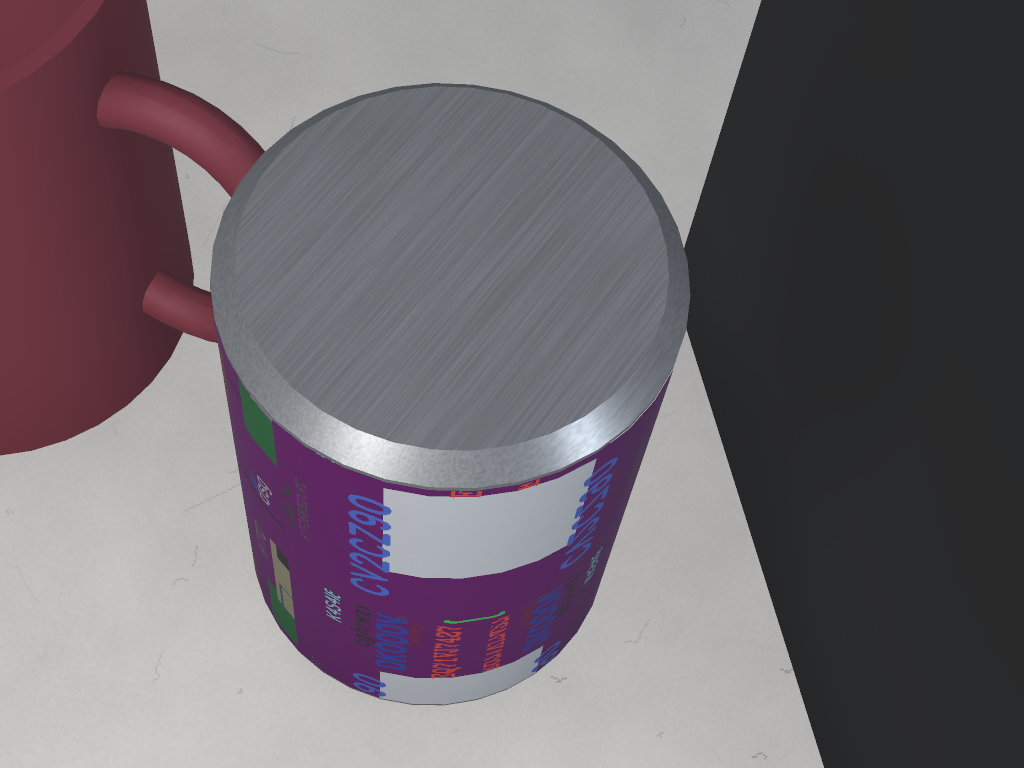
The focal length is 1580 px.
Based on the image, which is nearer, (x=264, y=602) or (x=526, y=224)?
(x=526, y=224)

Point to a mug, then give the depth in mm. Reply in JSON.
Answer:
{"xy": [95, 214], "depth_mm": 289}

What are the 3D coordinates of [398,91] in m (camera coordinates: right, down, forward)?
(-0.018, -0.047, 0.255)

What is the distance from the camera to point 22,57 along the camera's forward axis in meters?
0.35

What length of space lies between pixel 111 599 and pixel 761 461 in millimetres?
137

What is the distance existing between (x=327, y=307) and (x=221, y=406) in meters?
0.12

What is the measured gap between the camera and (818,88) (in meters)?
0.27

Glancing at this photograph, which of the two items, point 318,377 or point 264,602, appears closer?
point 318,377

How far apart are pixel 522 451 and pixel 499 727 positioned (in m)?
0.11

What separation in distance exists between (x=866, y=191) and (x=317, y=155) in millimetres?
88

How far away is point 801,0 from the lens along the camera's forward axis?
270 millimetres

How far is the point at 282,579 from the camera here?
0.29 m

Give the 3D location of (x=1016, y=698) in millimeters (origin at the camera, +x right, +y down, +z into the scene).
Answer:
(74, 46, 231)

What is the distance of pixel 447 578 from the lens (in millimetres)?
256

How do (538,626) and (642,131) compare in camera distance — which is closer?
(538,626)

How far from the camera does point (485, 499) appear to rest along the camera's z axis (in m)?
0.23

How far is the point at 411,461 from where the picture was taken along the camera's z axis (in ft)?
0.74

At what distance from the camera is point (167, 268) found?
1.087ft
